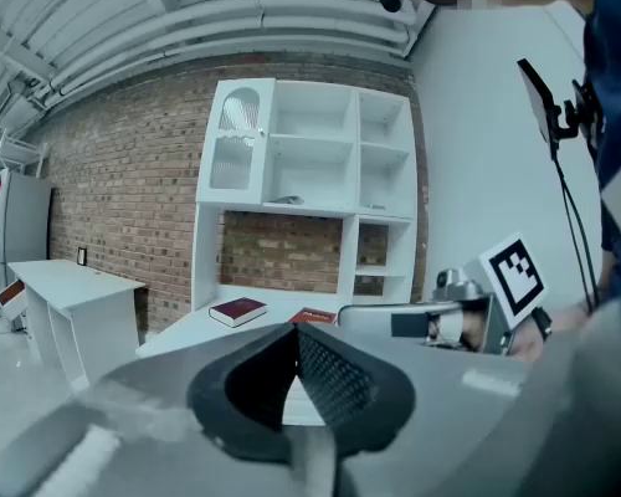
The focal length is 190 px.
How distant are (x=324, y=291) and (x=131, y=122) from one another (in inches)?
77.81

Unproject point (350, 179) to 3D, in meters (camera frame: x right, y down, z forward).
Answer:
(0.195, -0.321, 0.842)

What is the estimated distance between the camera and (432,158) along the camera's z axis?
3.462 feet

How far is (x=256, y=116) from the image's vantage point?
70.5cm

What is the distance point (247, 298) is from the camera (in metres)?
0.933

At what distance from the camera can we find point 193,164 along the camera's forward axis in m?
0.989

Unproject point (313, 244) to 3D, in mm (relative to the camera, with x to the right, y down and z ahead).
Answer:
(19, -24, 1088)

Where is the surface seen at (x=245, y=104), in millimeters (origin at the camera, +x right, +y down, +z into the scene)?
(-297, -679, 700)

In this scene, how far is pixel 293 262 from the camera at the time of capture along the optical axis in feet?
3.568

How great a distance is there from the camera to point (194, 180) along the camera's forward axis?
100.0 cm

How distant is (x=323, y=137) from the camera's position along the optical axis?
757 mm

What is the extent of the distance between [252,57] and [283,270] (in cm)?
159.5

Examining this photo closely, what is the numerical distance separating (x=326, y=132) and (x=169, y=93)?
50.61 inches

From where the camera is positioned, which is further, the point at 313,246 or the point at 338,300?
the point at 313,246

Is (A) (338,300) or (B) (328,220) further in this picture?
(B) (328,220)

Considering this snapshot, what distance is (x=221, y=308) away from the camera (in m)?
0.760

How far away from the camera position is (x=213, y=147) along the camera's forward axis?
2.280 ft

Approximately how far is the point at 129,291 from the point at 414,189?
5.604ft

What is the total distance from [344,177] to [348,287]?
556mm

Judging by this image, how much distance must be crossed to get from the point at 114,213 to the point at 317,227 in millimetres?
1511

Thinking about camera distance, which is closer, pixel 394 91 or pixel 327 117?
pixel 327 117
